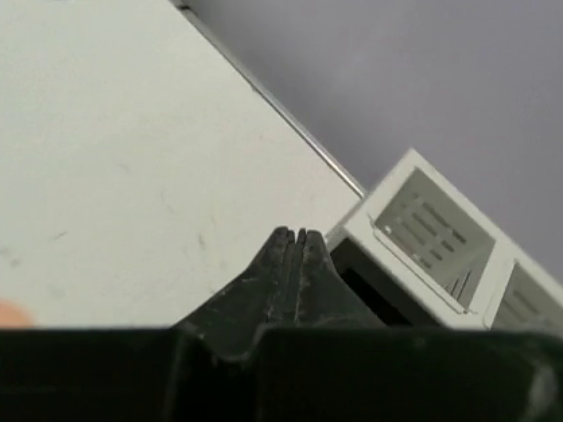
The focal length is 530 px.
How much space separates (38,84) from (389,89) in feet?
0.999

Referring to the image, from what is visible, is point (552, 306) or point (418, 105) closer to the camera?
point (552, 306)

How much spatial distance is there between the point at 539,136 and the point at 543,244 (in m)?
0.107

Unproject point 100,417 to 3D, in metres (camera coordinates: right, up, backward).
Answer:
(-0.011, -0.012, -0.032)

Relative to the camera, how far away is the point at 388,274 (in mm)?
284

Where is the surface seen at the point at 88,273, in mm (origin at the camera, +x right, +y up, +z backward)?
(-123, -39, -350)

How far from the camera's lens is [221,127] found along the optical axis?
473mm

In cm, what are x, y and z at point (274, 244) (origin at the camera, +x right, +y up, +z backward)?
(-0.2, -0.8, -12.9)

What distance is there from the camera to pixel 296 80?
558 mm

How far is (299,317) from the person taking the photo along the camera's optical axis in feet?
0.278

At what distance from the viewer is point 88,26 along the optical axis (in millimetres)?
463

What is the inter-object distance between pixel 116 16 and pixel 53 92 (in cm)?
11.8

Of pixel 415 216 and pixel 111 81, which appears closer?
pixel 415 216

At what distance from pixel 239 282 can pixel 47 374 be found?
0.229 feet

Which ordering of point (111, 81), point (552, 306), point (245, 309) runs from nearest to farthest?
point (245, 309), point (552, 306), point (111, 81)

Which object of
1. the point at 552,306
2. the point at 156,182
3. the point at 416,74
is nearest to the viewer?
the point at 552,306

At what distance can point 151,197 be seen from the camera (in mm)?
401

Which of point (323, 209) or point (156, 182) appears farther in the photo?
point (323, 209)

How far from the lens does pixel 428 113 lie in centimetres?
48.7

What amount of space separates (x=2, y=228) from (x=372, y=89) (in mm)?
340

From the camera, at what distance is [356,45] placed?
1.639 feet

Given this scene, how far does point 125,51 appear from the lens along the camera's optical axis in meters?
0.467

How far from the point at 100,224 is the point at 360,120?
0.923ft
